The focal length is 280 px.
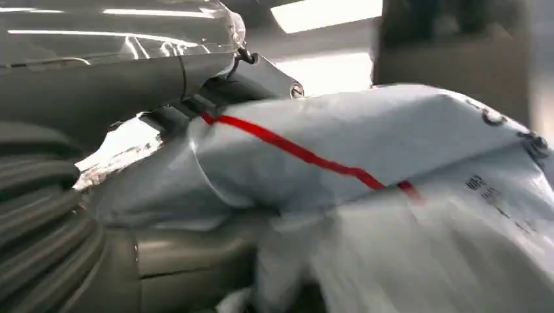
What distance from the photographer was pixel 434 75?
29.7cm

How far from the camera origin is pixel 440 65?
29.9cm

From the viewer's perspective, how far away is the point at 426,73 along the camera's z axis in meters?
0.302

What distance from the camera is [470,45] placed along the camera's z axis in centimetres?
29.1

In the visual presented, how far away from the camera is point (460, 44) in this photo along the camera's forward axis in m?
0.297
